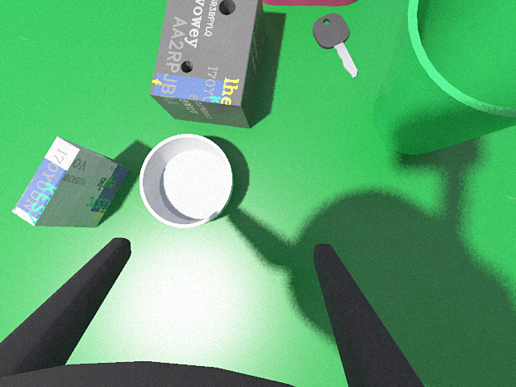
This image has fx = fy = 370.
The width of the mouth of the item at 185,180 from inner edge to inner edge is 5.1 centimetres.
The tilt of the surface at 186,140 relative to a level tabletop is 83°.
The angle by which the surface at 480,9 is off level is 84°.
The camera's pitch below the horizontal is 82°.
